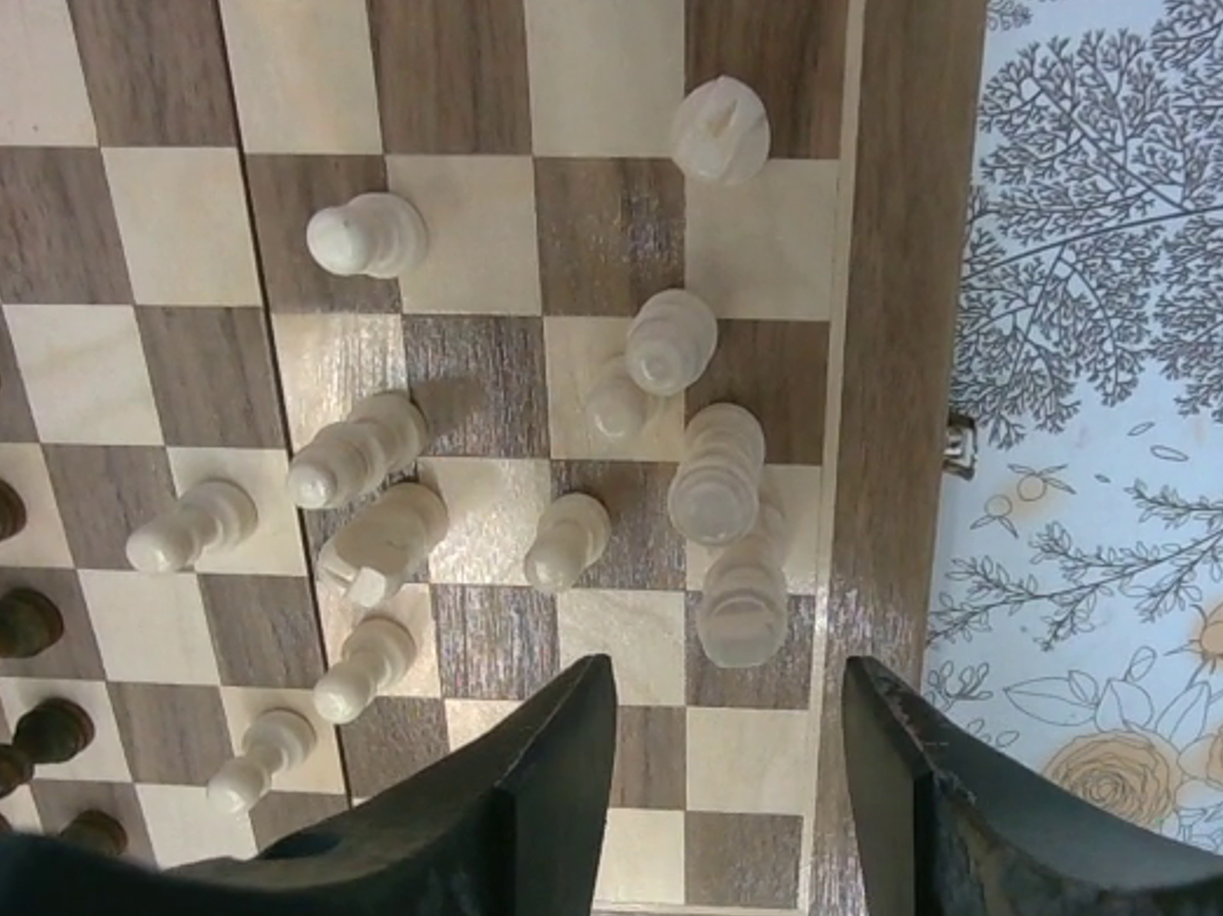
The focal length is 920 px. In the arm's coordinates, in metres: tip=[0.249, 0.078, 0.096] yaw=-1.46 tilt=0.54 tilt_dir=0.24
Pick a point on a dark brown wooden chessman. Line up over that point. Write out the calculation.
Dark brown wooden chessman: at (55, 729)
Spot straight below the gripper: (727, 660)
Offset right in the picture ≈ -0.172 m
Offset up in the picture ≈ -0.044 m
Picture right, in the arm's axes = (cos(yaw), sin(yaw)) = (cos(-1.46), sin(-1.46)) = (0.111, -0.994)
Picture up, in the arm's axes = (-sin(yaw), cos(yaw)) = (0.994, 0.111)
Move = offset right * picture right + offset up * picture up = -0.172 * (0.111, -0.994) + (-0.044) * (0.994, 0.111) = (-0.063, 0.166) m
Target = tip + move = (0.249, 0.078) + (-0.063, 0.166) = (0.186, 0.244) m
Distance to move = sqrt((-0.063)^2 + 0.166^2) = 0.178 m
Lined up already (within 0.02 m)? 0.178 >= 0.02, so no
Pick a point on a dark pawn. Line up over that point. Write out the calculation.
Dark pawn: at (17, 624)
Spot straight below the gripper: (727, 660)
Offset right in the picture ≈ -0.172 m
Offset up in the picture ≈ -0.014 m, ignoring height (the point only appears above the landing spot because of the viewpoint)
Picture right, in the arm's axes = (cos(yaw), sin(yaw)) = (cos(-1.46), sin(-1.46)) = (0.111, -0.994)
Picture up, in the arm's axes = (-sin(yaw), cos(yaw)) = (0.994, 0.111)
Move = offset right * picture right + offset up * picture up = -0.172 * (0.111, -0.994) + (-0.014) * (0.994, 0.111) = (-0.033, 0.169) m
Target = tip + move = (0.249, 0.078) + (-0.033, 0.169) = (0.216, 0.247) m
Distance to move = sqrt((-0.033)^2 + 0.169^2) = 0.172 m
Lined up already (within 0.02 m)? 0.172 >= 0.02, so no
